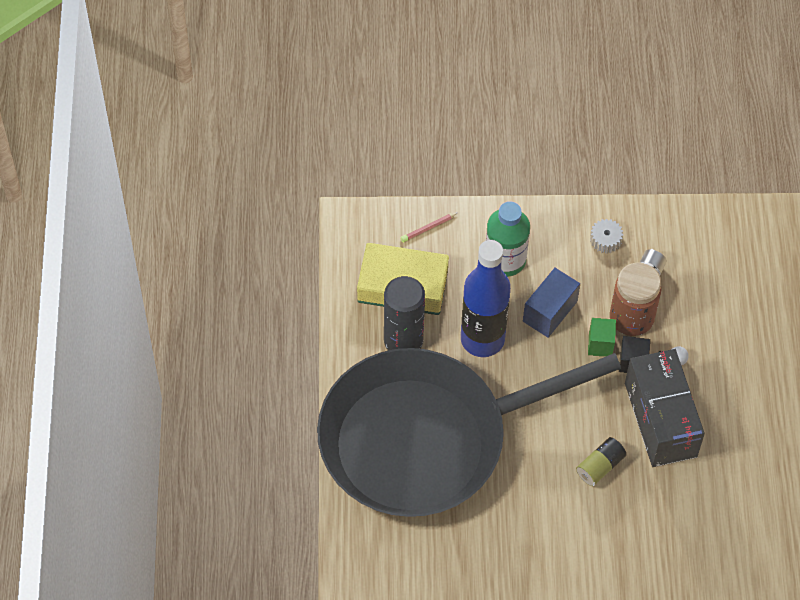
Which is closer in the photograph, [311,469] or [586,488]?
[586,488]

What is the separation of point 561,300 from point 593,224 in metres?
0.167

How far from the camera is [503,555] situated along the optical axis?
2738 millimetres

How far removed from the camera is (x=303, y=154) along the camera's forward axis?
12.441ft

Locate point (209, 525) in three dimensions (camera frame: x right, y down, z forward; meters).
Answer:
(-0.305, 0.361, 3.448)

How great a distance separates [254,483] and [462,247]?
718mm

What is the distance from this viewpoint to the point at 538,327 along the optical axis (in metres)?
2.885

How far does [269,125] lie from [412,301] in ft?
3.708

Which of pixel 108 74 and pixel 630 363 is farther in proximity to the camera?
pixel 108 74

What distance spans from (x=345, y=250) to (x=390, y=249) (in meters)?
0.077

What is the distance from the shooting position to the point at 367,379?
2835 millimetres

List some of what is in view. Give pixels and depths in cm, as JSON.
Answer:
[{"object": "can", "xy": [404, 313], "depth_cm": 276.4}, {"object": "battery", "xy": [601, 461], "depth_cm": 276.8}]

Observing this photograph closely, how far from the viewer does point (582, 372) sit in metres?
2.792

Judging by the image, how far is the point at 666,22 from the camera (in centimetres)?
393.9

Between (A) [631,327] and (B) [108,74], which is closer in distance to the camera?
(A) [631,327]

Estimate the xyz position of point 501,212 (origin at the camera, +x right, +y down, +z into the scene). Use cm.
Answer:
(13.4, -11.5, 284.0)

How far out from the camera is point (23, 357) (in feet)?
11.783

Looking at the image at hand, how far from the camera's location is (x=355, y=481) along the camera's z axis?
278.2cm
